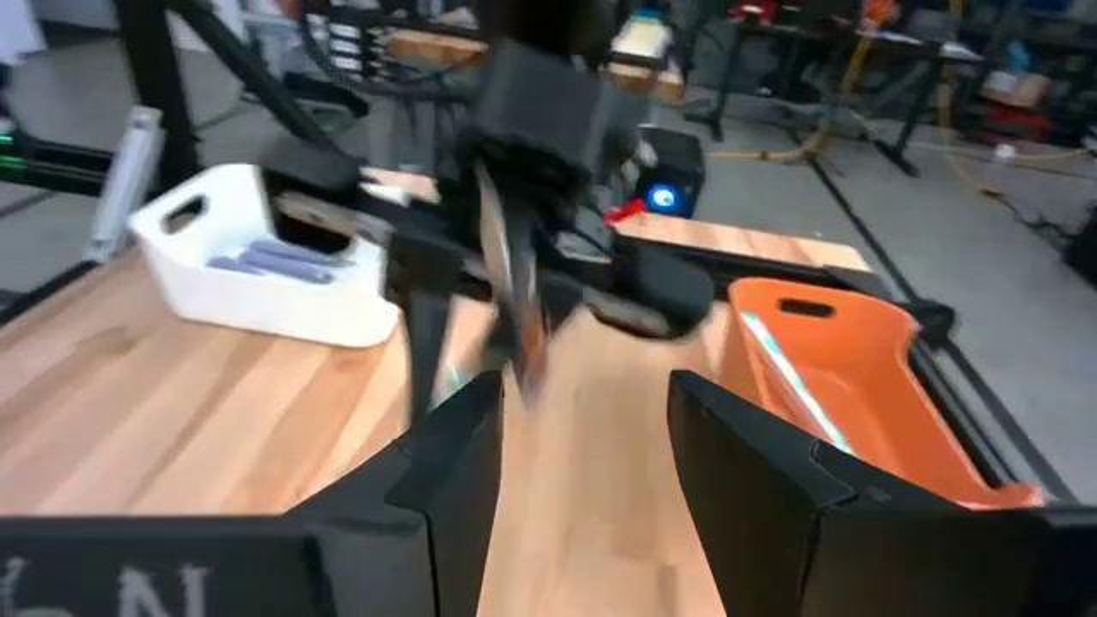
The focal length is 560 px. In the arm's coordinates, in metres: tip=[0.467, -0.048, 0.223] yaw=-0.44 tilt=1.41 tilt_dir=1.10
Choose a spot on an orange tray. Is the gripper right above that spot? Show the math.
Orange tray: pixel (844, 335)
Spot straight below the gripper: below the image
Offset right in the image ≈ 0.257 m
Offset up in the image ≈ 0.294 m
Image right, in the arm's axes = (cos(yaw), sin(yaw)) = (cos(-0.44), sin(-0.44)) = (0.905, -0.426)
Image up, in the arm's axes = (-sin(yaw), cos(yaw)) = (0.426, 0.905)
Move = offset right · image right + offset up · image up = 0.257 · (0.905, -0.426) + 0.294 · (0.426, 0.905) = (0.358, 0.157) m
Target = tip + move = (0.467, -0.048) + (0.358, 0.157) = (0.825, 0.109) m
Length of the move = √(0.358² + 0.157²) = 0.391 m
Lined up (within 0.02 m)? 0.391 ≥ 0.02, so no
